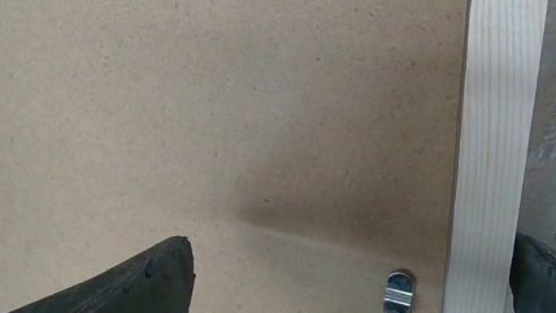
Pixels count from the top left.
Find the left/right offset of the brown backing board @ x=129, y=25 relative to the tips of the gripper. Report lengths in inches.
left: 2.4

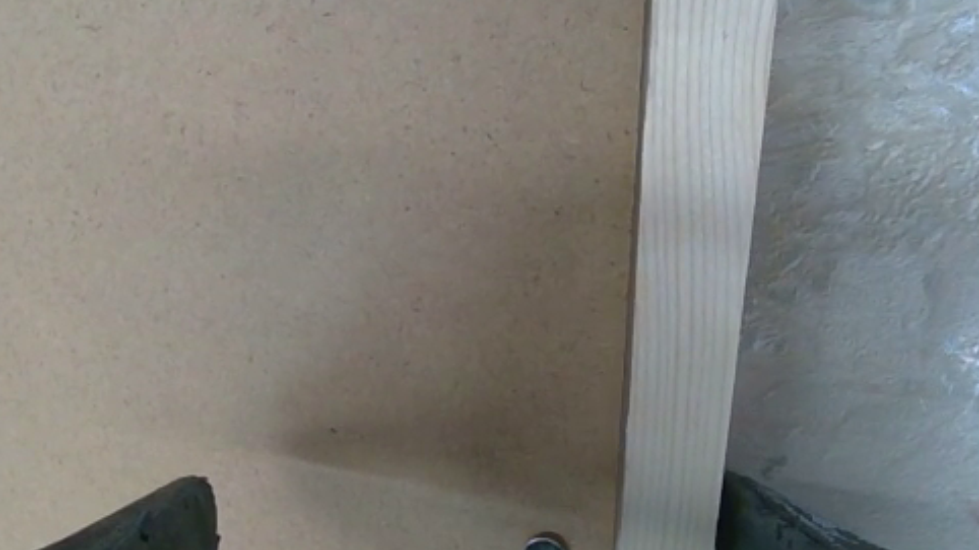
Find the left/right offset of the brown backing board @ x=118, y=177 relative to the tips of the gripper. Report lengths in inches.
left: 2.3

